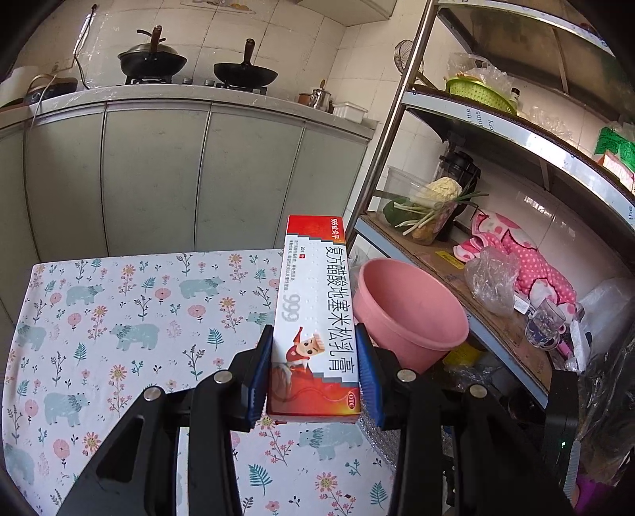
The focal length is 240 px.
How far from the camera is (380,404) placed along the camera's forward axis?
0.07 metres

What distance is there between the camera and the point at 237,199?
949 millimetres

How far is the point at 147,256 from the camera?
313 mm

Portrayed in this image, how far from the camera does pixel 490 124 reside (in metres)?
0.34

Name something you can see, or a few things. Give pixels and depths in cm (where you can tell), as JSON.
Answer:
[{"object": "pink dotted cloth", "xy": [528, 262]}, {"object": "floral table", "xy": [119, 326], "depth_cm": 21.6}, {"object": "pink bucket", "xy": [409, 314], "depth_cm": 51.3}, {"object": "plastic bag", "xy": [492, 278]}, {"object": "metal shelf rack", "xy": [496, 119], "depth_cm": 32.5}, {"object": "tub", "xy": [429, 206], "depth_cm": 54.4}]

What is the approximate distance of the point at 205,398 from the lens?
0.218 feet

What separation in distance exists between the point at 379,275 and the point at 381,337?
161 mm

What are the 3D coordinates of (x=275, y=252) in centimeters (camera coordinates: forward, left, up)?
(42.9, 7.1, 3.1)

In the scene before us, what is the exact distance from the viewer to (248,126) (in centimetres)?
77.7

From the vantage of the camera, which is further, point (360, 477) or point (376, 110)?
point (376, 110)

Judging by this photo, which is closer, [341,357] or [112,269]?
[341,357]

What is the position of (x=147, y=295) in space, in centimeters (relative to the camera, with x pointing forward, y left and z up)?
(26.9, 22.3, -3.4)

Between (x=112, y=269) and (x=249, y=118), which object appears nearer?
(x=112, y=269)

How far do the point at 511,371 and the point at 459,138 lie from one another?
78.8cm

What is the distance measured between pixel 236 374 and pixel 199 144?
89.6cm

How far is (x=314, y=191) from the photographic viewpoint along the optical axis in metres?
1.13

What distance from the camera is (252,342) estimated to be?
27.6cm

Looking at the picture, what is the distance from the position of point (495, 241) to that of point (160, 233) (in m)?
1.18
